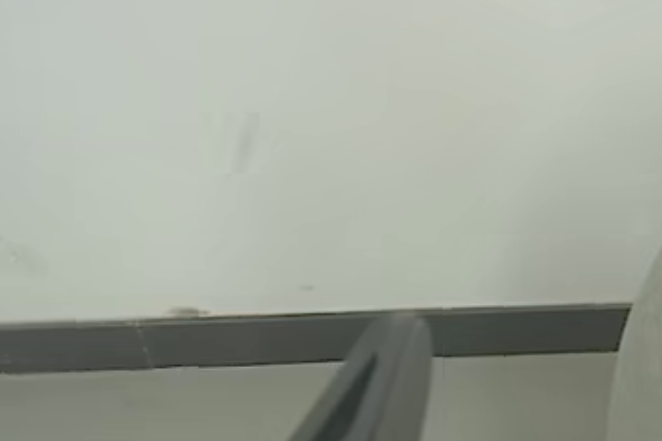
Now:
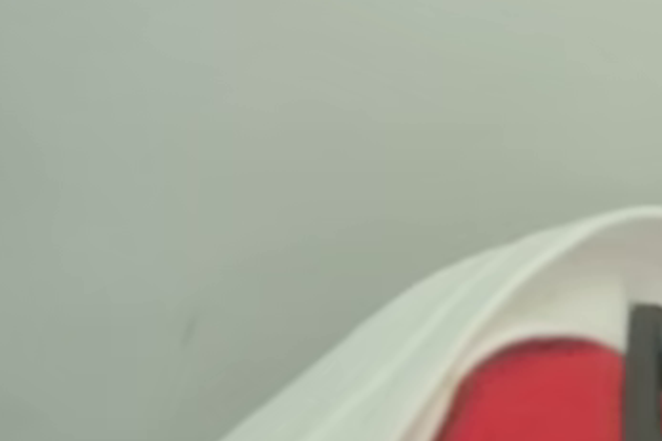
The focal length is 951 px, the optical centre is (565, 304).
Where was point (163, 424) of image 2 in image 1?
[207, 275]
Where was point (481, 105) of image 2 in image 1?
out of view
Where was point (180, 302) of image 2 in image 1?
[227, 112]
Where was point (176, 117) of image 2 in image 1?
out of view
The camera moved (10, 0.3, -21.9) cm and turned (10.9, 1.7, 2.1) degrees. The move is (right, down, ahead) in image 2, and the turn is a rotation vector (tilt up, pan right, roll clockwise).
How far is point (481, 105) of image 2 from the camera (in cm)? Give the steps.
In image 1: out of view, so can't triangulate
Estimated depth ≈ 73.5 cm
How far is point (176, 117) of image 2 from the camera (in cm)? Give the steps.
In image 1: out of view, so can't triangulate
Estimated depth ≈ 71.4 cm
